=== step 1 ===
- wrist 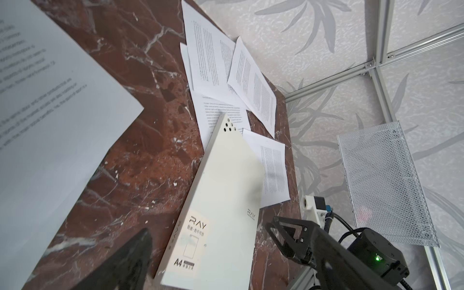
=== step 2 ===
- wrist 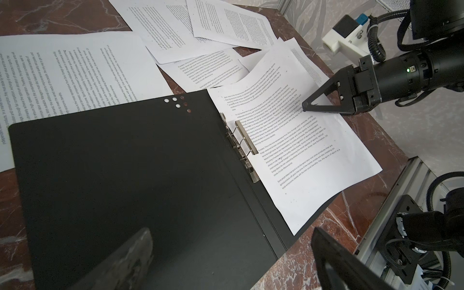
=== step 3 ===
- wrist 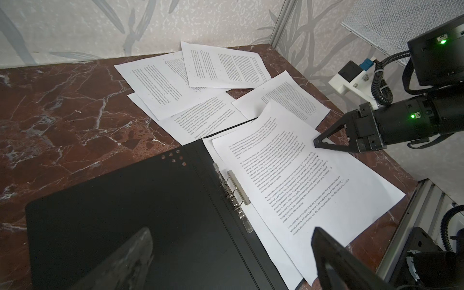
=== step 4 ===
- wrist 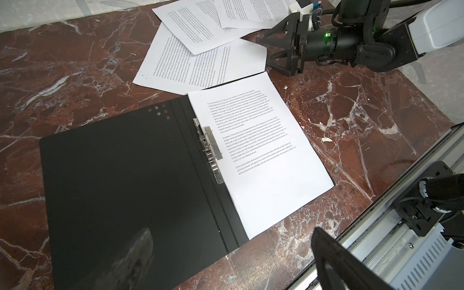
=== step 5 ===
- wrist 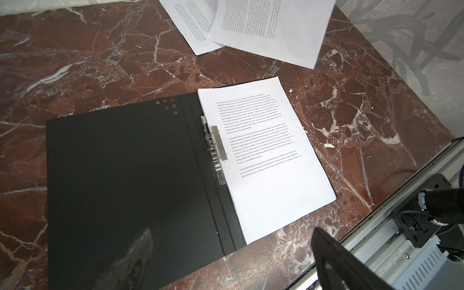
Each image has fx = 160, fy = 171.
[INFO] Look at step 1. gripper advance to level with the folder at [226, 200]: 19.0 cm.
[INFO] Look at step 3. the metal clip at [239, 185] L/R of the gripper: Right.
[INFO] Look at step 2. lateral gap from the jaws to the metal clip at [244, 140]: Right 2.7 cm.
